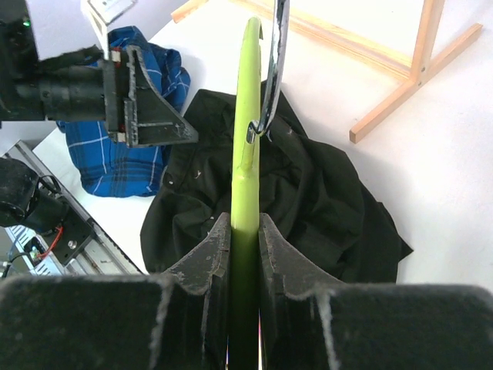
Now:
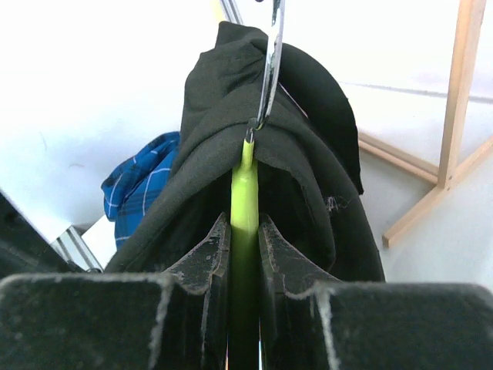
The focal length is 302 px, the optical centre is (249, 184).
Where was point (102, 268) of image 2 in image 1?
[57, 179]
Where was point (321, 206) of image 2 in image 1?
moved
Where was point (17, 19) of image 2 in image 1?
out of view
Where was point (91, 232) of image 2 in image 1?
[42, 145]
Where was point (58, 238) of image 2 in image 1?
[6, 154]
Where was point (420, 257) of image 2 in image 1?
[385, 150]
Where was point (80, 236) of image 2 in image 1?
[31, 150]
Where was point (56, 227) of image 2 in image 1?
[1, 141]
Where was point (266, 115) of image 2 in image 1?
moved
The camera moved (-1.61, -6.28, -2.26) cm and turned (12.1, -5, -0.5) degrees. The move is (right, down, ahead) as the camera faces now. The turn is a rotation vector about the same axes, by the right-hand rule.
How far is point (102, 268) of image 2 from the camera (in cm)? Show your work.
In image 1: (57, 179)
Lens distortion: small
Corrected for the turn = (57, 179) rotated by (-12.1, 5, 0.5) degrees = (89, 241)
Disparity in y = 241 - 268 = -27 px
Pixels from centre = 241 - 184 = 57 px
Depth = (focal length * move down - pixels from centre * move ahead) / disparity = (302 * (-6.28) - 57 * (-2.26)) / (-27) = (-1896.56 - (-128.82)) / (-27) = -1767.74 / (-27) = 65.5 cm
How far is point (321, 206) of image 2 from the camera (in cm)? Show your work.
In image 1: it moved, so can't triangulate
Depth: about 14.5 cm
